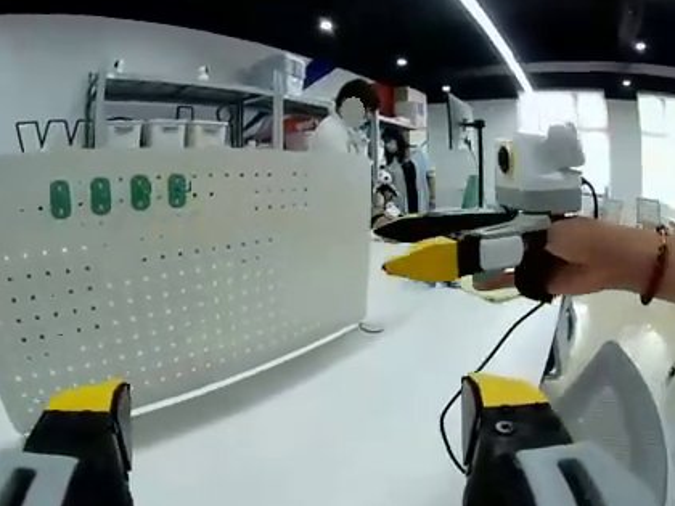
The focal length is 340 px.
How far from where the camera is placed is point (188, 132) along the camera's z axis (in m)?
2.172

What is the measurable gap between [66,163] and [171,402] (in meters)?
0.370

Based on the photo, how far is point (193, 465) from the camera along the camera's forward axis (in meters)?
0.327

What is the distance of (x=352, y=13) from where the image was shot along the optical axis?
3116 mm

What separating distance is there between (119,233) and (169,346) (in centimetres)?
17.6

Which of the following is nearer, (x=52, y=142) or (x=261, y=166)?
(x=261, y=166)

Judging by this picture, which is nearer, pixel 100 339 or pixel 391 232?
pixel 391 232

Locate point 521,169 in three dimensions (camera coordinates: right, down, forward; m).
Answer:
(0.147, -0.061, 0.234)

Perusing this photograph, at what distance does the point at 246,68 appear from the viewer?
120.43 inches

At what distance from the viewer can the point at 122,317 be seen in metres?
0.367

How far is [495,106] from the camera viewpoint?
5073 mm

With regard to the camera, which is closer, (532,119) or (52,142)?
(52,142)

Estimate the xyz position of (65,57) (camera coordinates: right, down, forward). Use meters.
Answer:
(-2.094, -1.521, 1.677)

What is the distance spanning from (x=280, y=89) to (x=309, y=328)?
256.2 centimetres

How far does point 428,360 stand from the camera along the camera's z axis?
1.984ft

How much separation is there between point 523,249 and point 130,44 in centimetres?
317.4

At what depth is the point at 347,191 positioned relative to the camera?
2.167 ft
